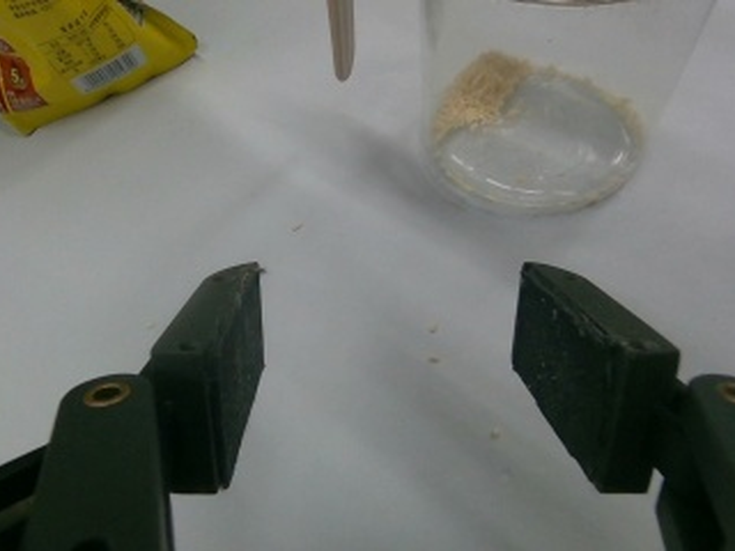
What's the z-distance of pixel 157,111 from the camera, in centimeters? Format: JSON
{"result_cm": 23.4}
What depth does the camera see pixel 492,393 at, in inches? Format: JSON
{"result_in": 5.6}
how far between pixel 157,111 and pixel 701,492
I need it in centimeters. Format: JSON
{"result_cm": 24.6}
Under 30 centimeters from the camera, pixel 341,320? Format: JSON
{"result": true}
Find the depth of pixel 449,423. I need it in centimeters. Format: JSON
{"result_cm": 14.0}
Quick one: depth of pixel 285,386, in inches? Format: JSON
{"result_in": 6.0}
